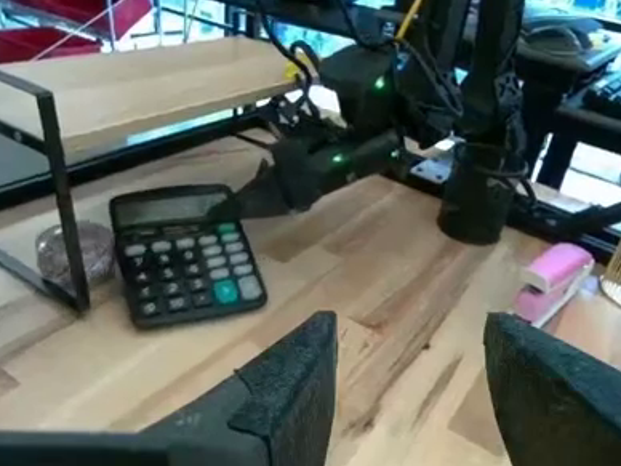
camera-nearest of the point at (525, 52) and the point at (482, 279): point at (482, 279)
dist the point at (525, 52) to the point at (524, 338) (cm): 103.8
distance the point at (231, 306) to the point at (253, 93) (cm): 22.5
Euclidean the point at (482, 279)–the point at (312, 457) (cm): 52.8
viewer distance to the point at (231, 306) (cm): 47.2
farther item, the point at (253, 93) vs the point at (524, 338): point at (253, 93)
